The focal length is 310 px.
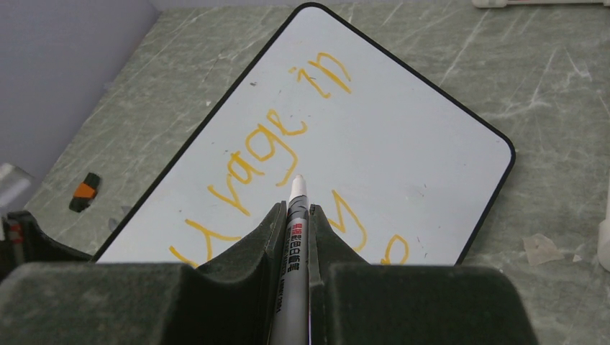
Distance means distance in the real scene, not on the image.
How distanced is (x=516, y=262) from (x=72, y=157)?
81.7 cm

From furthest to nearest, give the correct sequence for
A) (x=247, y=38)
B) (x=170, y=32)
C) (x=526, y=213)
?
1. (x=170, y=32)
2. (x=247, y=38)
3. (x=526, y=213)

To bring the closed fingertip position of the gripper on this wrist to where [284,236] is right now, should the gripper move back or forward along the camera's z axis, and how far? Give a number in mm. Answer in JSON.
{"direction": "back", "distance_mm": 29}

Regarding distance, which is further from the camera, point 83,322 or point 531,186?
point 531,186

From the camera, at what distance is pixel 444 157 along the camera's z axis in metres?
0.340

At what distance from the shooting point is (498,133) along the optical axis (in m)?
0.354

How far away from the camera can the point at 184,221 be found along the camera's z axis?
0.293 metres

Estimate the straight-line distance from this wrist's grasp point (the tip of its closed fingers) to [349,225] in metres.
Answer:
0.174

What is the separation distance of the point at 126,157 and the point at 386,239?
1.753 feet

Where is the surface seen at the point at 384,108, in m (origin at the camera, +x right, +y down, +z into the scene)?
(0.080, -0.067, 0.338)

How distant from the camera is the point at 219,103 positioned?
0.315 m

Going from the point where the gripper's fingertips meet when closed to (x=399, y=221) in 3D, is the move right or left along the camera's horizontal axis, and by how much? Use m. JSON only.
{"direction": "right", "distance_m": 0.098}

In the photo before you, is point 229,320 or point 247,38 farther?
point 247,38

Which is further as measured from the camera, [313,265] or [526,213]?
[526,213]

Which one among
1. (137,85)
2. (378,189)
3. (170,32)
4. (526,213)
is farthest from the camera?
(170,32)

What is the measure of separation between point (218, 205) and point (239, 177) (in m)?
0.033

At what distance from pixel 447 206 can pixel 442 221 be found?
16 mm

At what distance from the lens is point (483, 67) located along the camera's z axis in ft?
1.478

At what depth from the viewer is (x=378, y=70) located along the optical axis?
345 millimetres

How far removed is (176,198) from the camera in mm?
295

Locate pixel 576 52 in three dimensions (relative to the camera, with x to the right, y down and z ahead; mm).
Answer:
(358, -159, 415)

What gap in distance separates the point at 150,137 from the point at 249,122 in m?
0.388

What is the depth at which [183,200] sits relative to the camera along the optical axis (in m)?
0.296

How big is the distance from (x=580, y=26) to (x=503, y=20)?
0.095 metres

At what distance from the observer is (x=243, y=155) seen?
31.0 cm

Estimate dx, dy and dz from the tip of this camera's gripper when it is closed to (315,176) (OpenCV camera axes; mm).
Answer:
(11, -13, 167)

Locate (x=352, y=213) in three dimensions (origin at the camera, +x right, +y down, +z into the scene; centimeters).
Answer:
(4.2, 4.3, 31.6)
